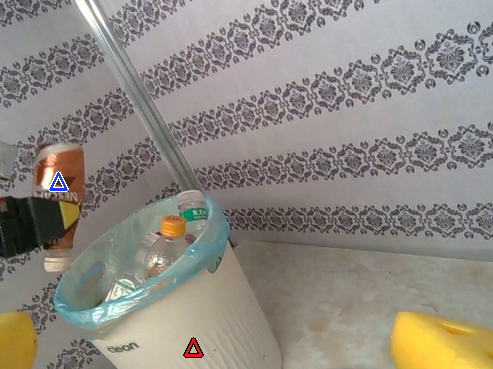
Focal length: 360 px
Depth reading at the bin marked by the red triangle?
0.462 m
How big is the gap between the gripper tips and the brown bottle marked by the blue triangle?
0.411 m
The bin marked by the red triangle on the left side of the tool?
yep
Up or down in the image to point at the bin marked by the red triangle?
down
